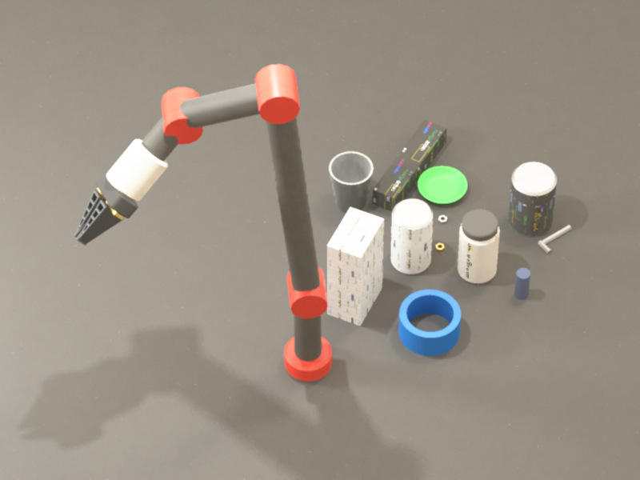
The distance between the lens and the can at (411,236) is 426 centimetres.
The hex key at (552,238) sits 438 centimetres from the camera.
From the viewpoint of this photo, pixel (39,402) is 418 centimetres away.
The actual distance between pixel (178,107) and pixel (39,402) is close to 60 centimetres.
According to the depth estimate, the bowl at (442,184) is 446 centimetres from the camera.
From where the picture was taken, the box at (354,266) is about 416 centimetres away.
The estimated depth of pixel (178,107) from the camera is 387 centimetres.
